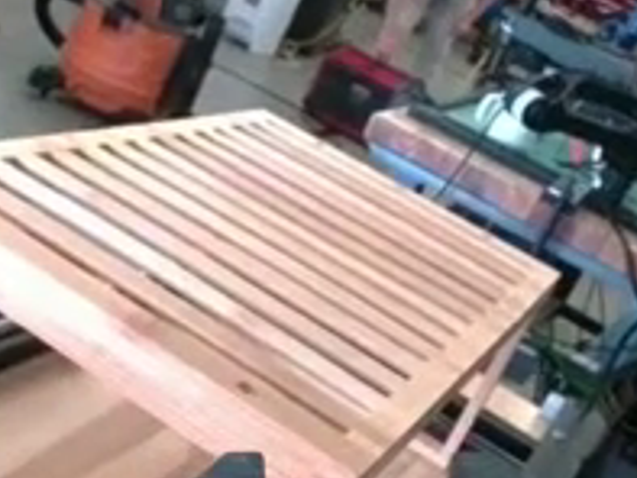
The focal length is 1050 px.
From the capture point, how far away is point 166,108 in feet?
12.221

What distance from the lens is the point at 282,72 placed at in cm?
488.7

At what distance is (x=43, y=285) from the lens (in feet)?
1.383

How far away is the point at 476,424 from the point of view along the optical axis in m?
0.839

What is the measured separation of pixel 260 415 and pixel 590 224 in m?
1.317

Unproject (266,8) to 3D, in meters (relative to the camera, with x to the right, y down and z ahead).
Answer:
(-0.248, -1.071, 4.983)

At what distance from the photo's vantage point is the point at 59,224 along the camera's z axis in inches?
18.48

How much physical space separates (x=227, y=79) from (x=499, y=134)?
276.9cm

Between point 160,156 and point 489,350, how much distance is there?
21.8 cm

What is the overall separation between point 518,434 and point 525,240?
0.848 metres

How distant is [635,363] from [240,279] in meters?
0.378

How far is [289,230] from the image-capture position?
1.917 feet

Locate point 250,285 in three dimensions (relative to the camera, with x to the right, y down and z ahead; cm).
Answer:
(-3.2, 2.3, 49.3)

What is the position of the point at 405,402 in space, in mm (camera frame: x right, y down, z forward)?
(37, 71, 450)

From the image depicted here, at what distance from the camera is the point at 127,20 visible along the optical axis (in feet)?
11.707

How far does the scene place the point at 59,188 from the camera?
0.504 metres

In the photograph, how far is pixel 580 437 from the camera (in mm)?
778

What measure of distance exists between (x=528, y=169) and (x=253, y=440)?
1363 mm
